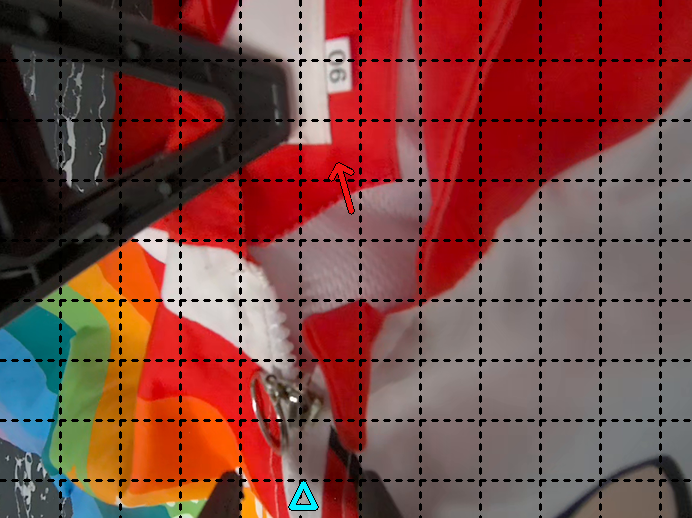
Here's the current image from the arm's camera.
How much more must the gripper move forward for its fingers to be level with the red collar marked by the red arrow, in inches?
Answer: 1.3 in more.
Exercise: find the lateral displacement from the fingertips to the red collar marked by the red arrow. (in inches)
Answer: I'd say 0.3 in to the right.
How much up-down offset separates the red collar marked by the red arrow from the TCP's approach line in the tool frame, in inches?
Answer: Shift 2.6 in up to line up.
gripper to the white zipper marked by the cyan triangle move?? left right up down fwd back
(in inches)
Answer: 0.0 in to the right, 0.2 in down and 0.1 in forward in the hand's frame.
